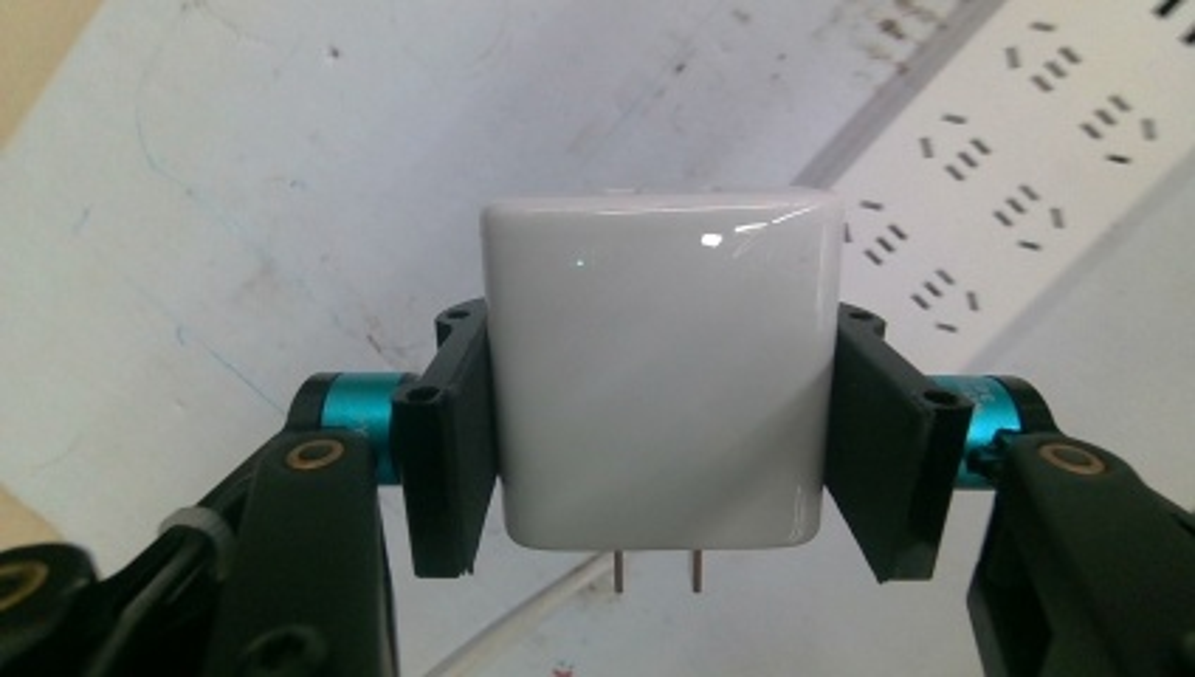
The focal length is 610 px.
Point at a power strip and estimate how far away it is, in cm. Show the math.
Location: (1018, 156)
Edges: (942, 69), (1100, 234)
Apparent span = sqrt((1100 - 942)^2 + (234 - 69)^2) = 228 px
Physical span ≈ 8.7 cm
Depth = focal length * physical span / apparent span = 610 * 8.7 / 228 = 23.3 cm
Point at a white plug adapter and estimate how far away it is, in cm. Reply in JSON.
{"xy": [655, 365], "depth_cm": 9.3}
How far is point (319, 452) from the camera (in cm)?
7.4
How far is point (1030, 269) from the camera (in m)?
0.23
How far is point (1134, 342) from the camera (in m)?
0.26
